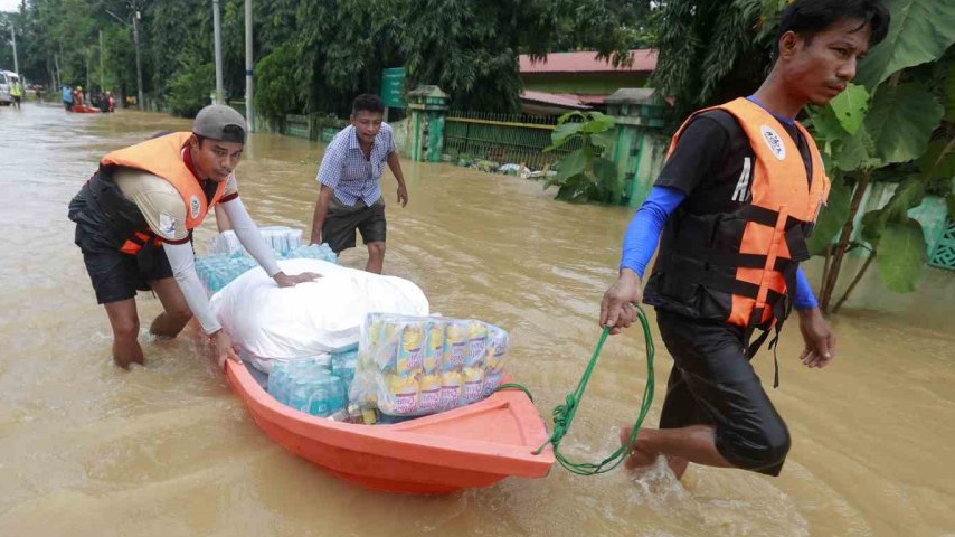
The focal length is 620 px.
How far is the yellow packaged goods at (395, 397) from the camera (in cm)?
228.5
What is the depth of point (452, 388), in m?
2.37
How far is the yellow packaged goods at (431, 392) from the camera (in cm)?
233.2
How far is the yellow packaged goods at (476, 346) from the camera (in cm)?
241.4
